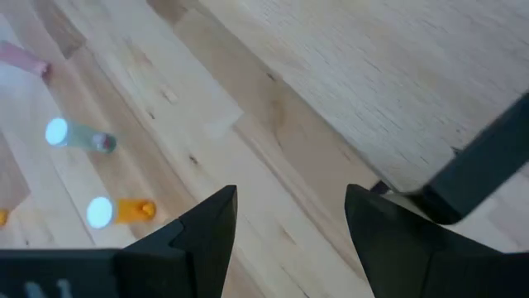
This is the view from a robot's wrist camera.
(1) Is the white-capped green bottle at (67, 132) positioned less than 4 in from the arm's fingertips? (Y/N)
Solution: N
